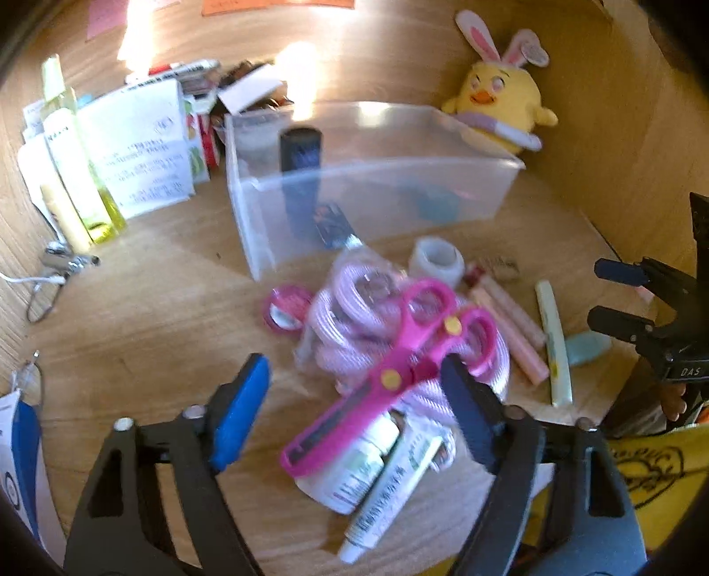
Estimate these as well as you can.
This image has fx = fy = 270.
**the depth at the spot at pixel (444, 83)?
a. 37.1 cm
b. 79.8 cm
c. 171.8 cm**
a

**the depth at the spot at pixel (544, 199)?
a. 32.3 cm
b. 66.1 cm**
a

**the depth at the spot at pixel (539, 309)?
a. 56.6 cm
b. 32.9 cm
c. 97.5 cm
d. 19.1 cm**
d

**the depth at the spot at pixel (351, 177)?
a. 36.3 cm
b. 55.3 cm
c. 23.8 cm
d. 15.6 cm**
d

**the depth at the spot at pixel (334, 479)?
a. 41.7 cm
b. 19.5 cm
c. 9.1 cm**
c

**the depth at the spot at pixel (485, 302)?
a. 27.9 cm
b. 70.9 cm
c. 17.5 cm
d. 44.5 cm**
c

